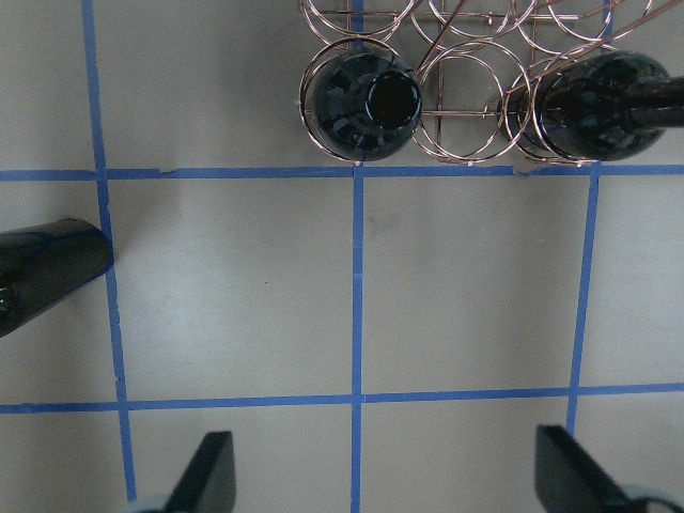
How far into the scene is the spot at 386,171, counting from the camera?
48.0 centimeters
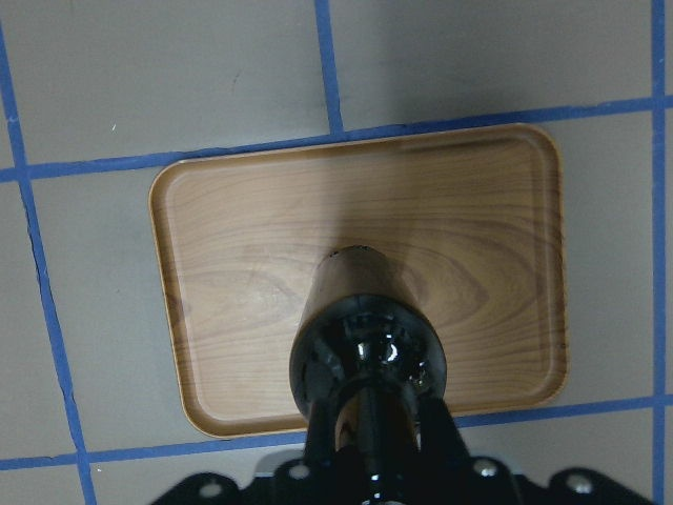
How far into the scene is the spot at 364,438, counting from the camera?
15.0 centimeters
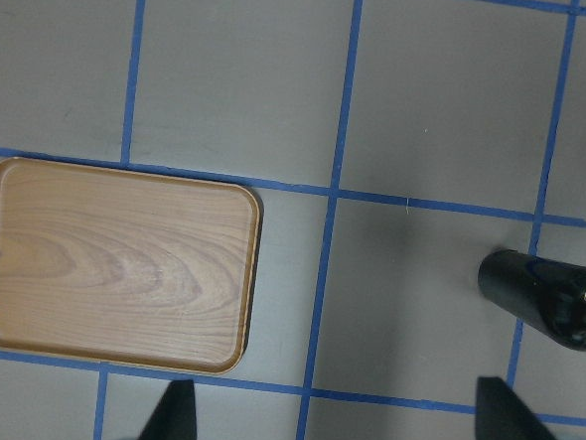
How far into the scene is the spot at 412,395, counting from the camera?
55.1 centimeters
